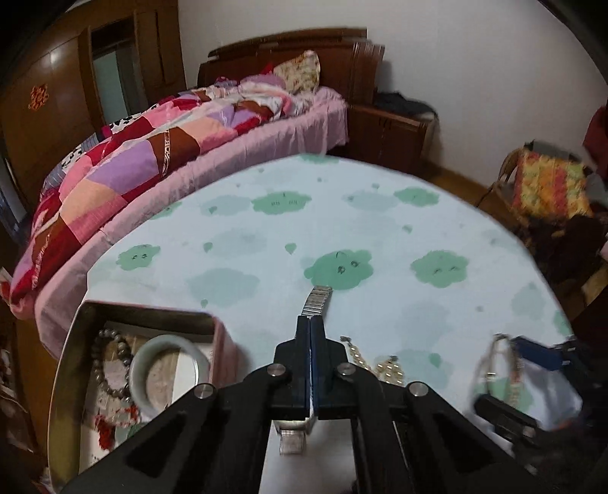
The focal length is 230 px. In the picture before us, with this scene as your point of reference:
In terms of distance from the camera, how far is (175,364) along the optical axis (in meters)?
0.156

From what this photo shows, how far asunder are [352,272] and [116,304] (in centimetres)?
21.3

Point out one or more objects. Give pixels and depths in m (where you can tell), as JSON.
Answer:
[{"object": "beaded bracelet", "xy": [103, 364]}, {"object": "tabletop", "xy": [380, 228], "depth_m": 0.253}, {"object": "watch", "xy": [316, 302], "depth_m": 0.195}, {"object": "pale green bangle", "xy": [168, 369]}]

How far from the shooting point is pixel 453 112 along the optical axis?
45.60 inches

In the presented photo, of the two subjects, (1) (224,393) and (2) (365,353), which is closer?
(1) (224,393)

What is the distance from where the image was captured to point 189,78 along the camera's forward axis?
2.186 metres

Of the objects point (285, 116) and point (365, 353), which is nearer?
point (365, 353)

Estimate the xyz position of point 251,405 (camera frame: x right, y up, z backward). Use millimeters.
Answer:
(-17, -44, -60)

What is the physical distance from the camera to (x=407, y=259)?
225mm

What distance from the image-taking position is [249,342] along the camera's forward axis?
17.8cm

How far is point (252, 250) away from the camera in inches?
9.36

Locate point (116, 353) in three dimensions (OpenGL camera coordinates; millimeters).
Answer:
(-176, -85, -150)

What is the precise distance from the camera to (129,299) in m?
0.192

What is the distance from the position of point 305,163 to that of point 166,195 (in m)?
0.558

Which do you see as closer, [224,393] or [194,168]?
[224,393]

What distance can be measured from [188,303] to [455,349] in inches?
9.59

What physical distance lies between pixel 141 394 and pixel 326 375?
0.157 m

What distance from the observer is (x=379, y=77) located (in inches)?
48.84
